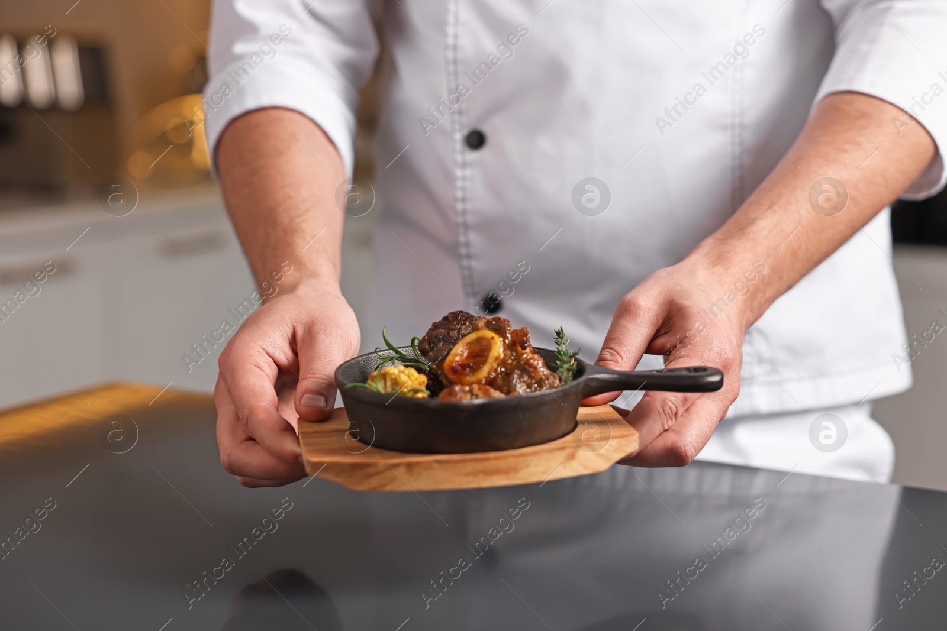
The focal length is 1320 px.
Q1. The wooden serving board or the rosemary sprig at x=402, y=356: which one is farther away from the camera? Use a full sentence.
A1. Of the wooden serving board and the rosemary sprig at x=402, y=356, the one sitting further away is the rosemary sprig.

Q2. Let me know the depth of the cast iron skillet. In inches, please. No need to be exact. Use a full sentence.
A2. The camera's distance to the cast iron skillet comes out to 32 inches.

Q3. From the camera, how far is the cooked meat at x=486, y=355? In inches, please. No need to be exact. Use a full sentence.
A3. The distance from the camera to the cooked meat at x=486, y=355 is 35 inches.

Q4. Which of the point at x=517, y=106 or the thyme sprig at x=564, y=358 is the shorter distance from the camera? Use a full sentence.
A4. Of the point at x=517, y=106 and the thyme sprig at x=564, y=358, the camera is closer to the thyme sprig at x=564, y=358.

